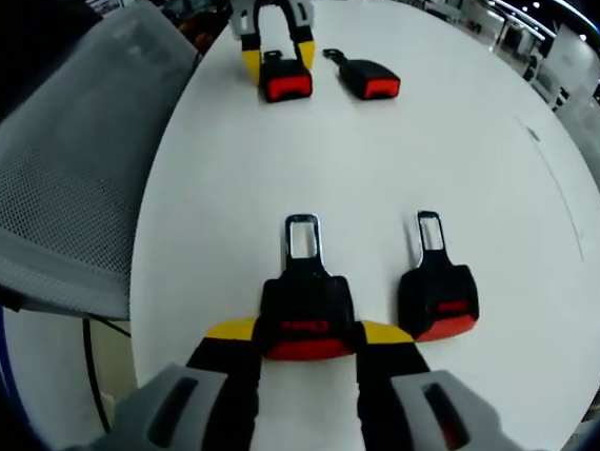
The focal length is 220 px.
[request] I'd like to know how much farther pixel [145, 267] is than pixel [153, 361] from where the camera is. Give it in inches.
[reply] ~1.1 in.
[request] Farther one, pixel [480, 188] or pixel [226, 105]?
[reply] Pixel [226, 105].
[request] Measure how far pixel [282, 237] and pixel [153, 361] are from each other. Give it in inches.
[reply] ~5.3 in.
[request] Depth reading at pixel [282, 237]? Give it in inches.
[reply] ~5.9 in.
